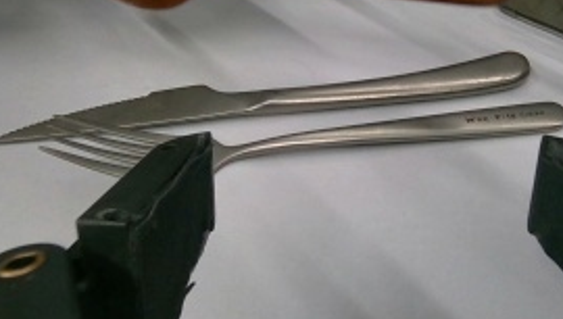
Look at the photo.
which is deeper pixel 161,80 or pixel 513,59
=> Pixel 161,80.
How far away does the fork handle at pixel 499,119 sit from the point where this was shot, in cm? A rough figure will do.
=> 16 centimeters.
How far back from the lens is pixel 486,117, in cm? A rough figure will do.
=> 16 centimeters.
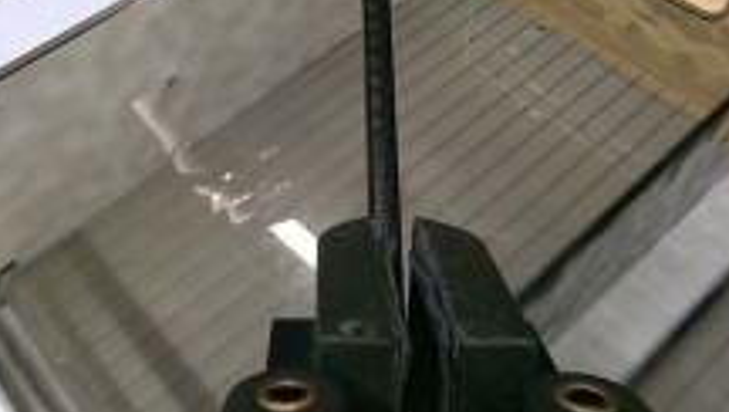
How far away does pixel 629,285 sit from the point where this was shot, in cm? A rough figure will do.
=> 25 centimeters.
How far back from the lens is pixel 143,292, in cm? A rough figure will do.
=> 26 centimeters.
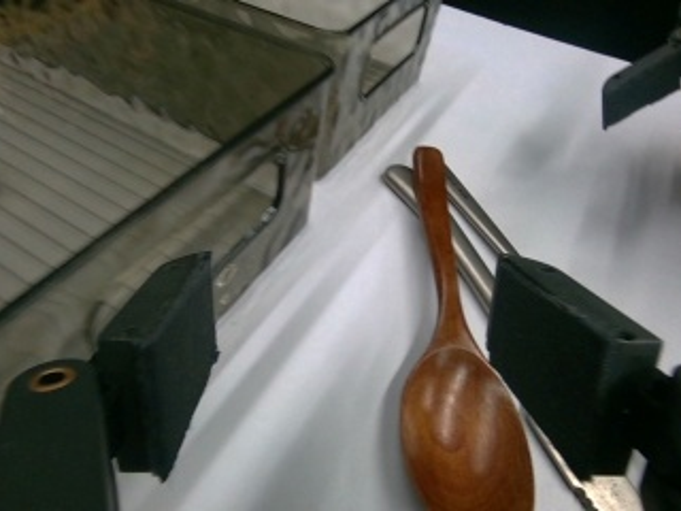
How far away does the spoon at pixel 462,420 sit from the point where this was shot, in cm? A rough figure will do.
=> 15 centimeters.
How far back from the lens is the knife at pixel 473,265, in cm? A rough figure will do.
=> 21 centimeters.
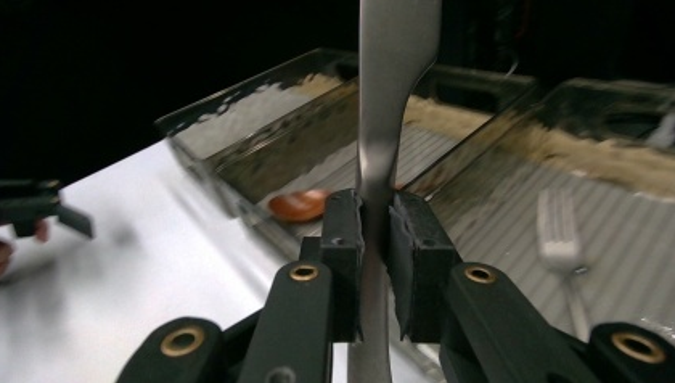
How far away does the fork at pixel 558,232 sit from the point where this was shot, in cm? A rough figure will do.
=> 27 centimeters.
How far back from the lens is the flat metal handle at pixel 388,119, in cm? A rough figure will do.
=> 9 centimeters.
